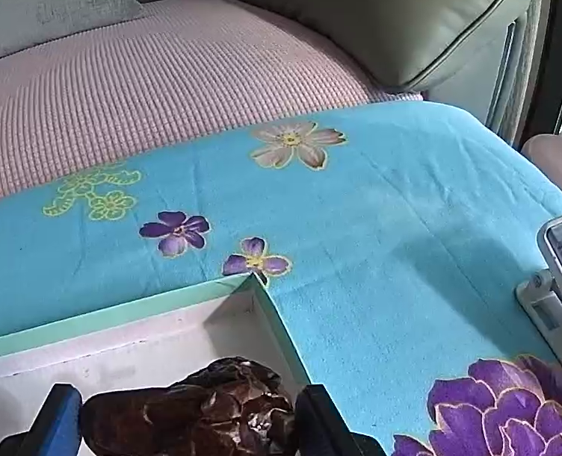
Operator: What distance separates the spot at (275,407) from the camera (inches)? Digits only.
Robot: 4.1
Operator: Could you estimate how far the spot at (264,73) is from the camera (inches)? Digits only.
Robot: 19.3
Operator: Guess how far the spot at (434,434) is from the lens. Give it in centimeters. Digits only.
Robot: 20.3
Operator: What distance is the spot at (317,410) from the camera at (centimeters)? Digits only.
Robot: 9.9
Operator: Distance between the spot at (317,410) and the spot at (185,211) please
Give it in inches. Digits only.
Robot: 9.6
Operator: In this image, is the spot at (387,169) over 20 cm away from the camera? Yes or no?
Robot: yes
